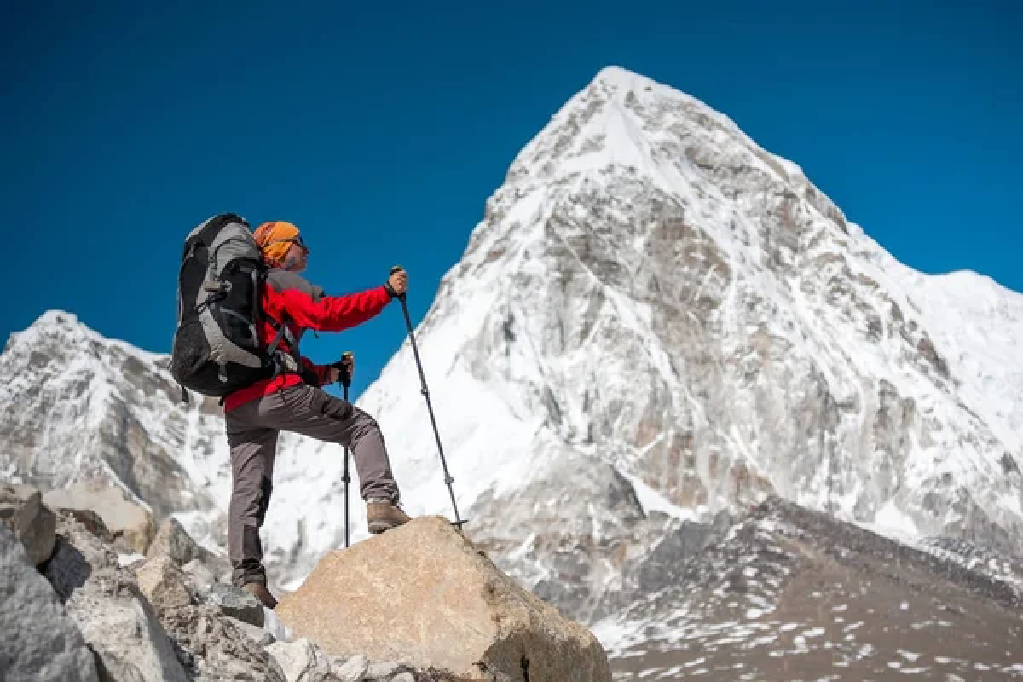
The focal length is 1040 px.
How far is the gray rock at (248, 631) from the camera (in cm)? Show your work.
Edges: (224, 616), (272, 642)
Actual size: about 30.3 cm
Apparent size = sqrt((272 - 224)^2 + (642 - 616)^2) = 55 px
Depth = focal length * actual size / apparent size = 1040 * 30.3 / 55 = 572.9 cm
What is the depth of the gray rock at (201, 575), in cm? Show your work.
Edges: (188, 561), (210, 590)
Actual size: about 20.7 cm
Apparent size = sqrt((210 - 188)^2 + (590 - 561)^2) = 36 px
Depth = focal length * actual size / apparent size = 1040 * 20.7 / 36 = 598.0 cm
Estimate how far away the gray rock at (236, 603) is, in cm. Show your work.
Edges: (209, 591), (265, 615)
Actual size: about 34.0 cm
Apparent size = sqrt((265 - 209)^2 + (615 - 591)^2) = 61 px
Depth = focal length * actual size / apparent size = 1040 * 34.0 / 61 = 579.7 cm
